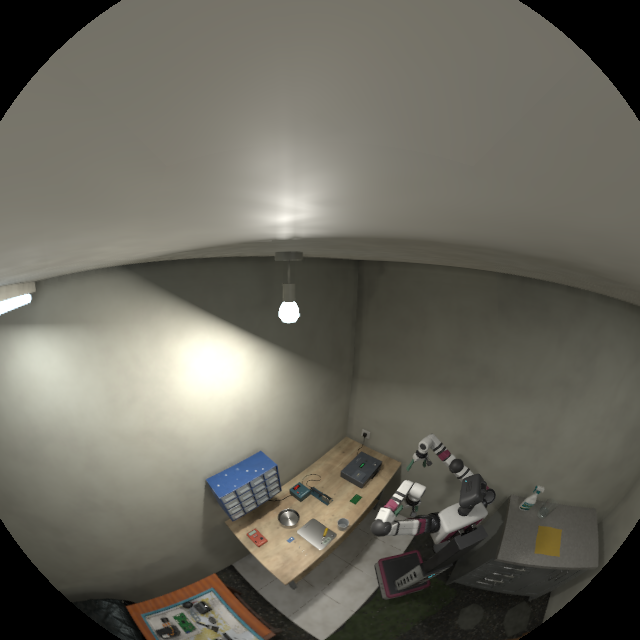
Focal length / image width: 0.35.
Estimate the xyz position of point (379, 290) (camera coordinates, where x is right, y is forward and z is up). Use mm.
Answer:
(423, 1568, 210)

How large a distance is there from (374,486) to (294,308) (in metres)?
1.602

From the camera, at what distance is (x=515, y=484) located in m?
0.938

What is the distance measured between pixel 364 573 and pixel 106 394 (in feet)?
7.836

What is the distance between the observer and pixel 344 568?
1.151m

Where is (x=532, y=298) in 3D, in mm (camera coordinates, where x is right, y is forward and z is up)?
(1202, 880, 122)

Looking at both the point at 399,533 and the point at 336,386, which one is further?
the point at 336,386

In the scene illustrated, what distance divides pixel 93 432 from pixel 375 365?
5.890ft

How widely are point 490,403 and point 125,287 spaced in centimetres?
198.9

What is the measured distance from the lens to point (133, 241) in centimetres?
17.3

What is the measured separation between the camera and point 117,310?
0.574m

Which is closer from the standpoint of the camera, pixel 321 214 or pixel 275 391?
pixel 321 214

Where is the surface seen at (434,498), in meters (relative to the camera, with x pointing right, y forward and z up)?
(1.053, 1.440, -1.641)

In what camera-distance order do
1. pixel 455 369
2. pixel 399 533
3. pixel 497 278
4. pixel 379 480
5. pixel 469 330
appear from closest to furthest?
pixel 399 533, pixel 497 278, pixel 469 330, pixel 455 369, pixel 379 480

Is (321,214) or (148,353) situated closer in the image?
(321,214)

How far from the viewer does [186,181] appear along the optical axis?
0.213 feet

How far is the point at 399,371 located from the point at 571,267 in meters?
1.488

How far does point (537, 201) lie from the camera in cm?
5.1

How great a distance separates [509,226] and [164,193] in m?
0.189

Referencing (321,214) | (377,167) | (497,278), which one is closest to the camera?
(377,167)

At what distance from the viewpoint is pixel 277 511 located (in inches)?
46.74

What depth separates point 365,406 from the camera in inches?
71.93

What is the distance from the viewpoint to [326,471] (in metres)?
1.597
